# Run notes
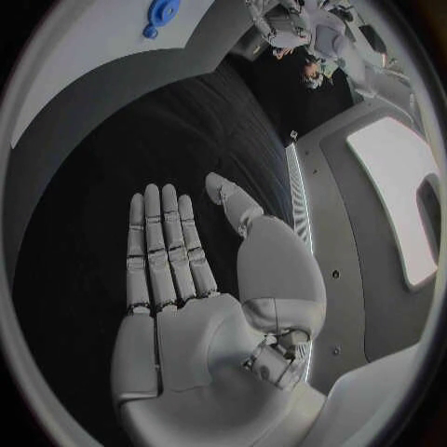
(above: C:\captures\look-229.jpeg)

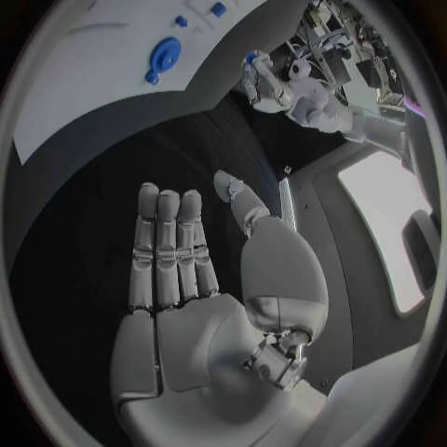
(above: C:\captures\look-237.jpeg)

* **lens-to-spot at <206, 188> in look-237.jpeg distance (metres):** 0.930
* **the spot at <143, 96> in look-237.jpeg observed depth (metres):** 0.185
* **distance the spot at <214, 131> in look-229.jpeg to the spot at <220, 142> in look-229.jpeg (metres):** 0.083
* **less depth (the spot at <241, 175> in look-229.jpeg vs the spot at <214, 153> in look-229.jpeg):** spot at <214, 153> in look-229.jpeg
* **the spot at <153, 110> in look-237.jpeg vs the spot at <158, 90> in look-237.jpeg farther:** spot at <153, 110> in look-237.jpeg
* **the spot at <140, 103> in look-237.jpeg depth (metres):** 0.192
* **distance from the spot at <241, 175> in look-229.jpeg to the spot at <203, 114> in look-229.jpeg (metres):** 0.531
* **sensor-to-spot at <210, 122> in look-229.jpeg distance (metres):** 0.921
